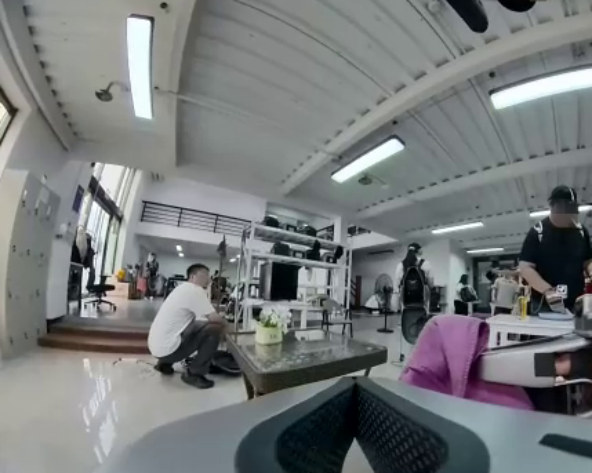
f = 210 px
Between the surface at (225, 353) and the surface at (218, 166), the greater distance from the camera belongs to the surface at (218, 166).
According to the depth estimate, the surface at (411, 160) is 2.79 m from the camera.
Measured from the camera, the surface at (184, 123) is 2.73 m away.
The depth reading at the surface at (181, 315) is 1.75 m.
